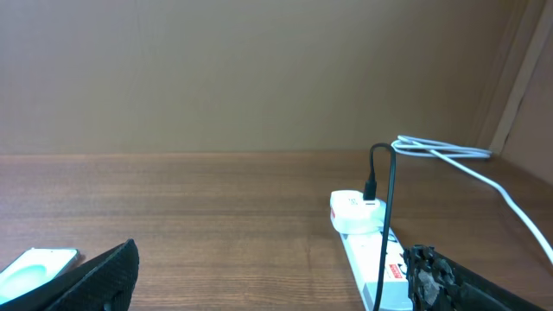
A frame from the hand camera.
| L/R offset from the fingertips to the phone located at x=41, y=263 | 275 mm to the left |
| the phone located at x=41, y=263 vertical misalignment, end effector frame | 182 mm down |
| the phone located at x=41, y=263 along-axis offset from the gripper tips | 170 mm |
